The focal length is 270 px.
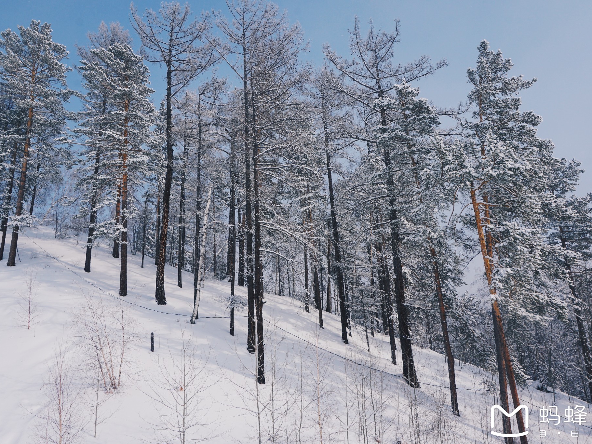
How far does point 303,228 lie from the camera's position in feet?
38.7

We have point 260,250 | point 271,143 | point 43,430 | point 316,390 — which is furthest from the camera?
point 271,143

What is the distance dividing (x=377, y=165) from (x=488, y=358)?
17.0 meters

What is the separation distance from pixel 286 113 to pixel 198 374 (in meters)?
10.6

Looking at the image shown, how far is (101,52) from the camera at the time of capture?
14.5m

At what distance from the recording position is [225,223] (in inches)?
484

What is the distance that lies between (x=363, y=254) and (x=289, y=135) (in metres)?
15.2

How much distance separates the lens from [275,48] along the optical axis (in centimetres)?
1053

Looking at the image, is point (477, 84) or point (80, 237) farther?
point (80, 237)

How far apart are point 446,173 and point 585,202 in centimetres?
1710

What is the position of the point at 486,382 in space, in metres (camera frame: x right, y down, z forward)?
(9.20, 7.78, 13.46)

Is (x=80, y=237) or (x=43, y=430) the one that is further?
(x=80, y=237)

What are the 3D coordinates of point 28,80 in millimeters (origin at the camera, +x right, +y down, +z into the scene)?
(-16039, -8492, 15150)

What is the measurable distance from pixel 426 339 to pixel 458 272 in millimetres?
23237

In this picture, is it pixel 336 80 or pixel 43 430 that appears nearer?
pixel 43 430

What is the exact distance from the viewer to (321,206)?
63.8 feet

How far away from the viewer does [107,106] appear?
19.3 metres

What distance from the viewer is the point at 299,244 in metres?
11.0

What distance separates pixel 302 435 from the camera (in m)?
7.39

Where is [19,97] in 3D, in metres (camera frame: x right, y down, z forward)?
(-17.02, -7.64, 15.52)

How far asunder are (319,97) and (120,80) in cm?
1139

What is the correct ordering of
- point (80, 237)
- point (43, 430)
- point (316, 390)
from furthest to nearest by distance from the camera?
point (80, 237) → point (316, 390) → point (43, 430)

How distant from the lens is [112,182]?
48.3 feet
